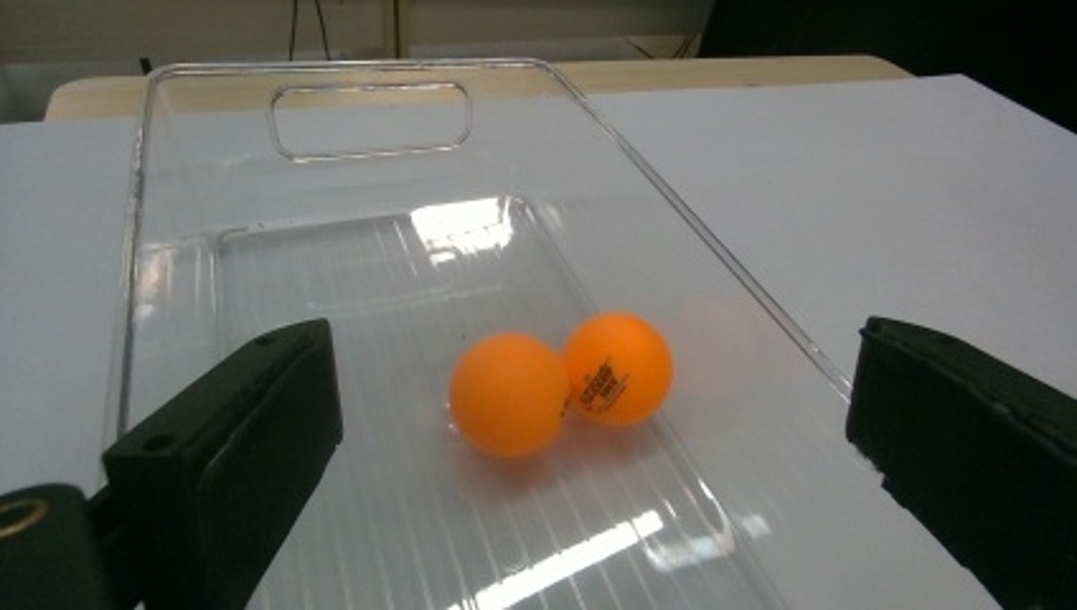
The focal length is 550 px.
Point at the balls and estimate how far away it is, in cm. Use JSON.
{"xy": [560, 382], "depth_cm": 17.8}
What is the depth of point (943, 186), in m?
0.397
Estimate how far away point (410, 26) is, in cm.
138.9
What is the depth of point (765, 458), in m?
0.214
